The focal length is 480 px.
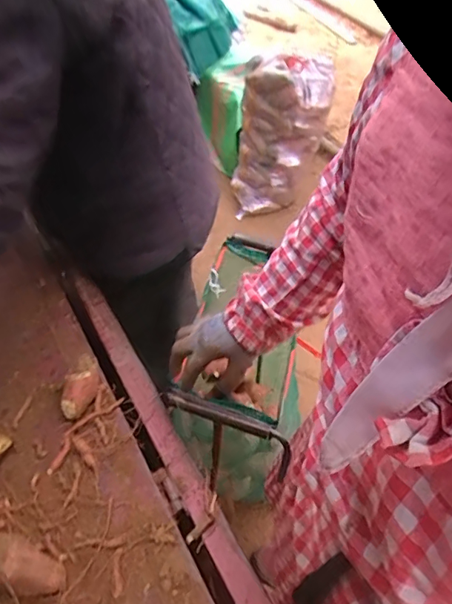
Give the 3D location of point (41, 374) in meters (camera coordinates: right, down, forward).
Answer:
(-0.271, 0.106, 0.706)

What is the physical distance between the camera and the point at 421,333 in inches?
8.28

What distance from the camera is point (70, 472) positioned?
0.617 meters

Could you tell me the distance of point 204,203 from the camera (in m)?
0.821

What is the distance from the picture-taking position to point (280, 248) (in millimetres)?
572

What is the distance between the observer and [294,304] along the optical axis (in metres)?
0.574

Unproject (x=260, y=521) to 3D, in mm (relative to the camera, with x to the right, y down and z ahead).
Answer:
(89, 564, 1236)

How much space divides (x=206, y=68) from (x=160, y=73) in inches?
65.63

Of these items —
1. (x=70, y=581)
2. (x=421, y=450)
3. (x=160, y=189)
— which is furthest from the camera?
(x=160, y=189)

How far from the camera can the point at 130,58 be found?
1.799 feet

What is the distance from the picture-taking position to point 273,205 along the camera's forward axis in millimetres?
2104

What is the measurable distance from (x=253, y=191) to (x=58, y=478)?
1.525 metres

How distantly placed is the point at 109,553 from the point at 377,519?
40.4 cm

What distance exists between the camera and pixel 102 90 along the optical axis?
544mm

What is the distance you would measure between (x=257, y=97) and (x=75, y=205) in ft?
4.136

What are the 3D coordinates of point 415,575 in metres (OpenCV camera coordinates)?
(0.096, 0.139, 0.244)

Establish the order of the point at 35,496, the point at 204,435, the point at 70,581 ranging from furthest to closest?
1. the point at 204,435
2. the point at 35,496
3. the point at 70,581

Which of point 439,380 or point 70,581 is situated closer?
point 439,380

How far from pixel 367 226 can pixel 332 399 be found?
0.118 metres

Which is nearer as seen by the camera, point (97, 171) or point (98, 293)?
point (97, 171)

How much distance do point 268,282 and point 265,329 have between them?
5.8cm

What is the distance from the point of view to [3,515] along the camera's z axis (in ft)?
1.892

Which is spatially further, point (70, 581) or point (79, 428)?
point (79, 428)
